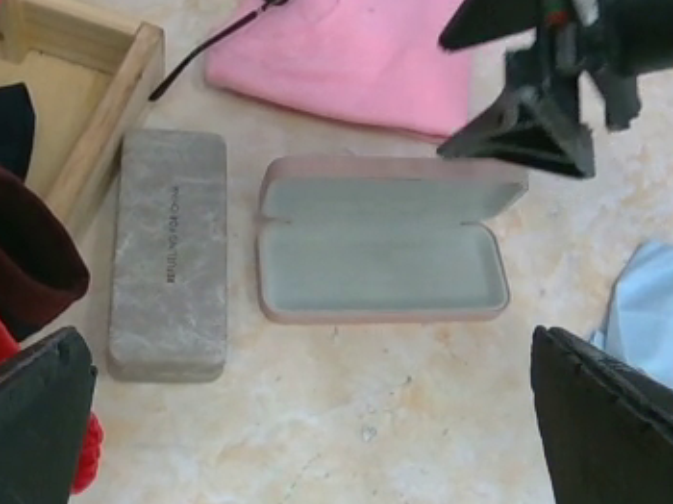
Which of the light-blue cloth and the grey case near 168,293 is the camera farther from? the light-blue cloth
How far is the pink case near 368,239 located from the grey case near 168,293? about 14.8 cm
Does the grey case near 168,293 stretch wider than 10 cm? no
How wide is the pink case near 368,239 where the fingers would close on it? about 10.5 cm
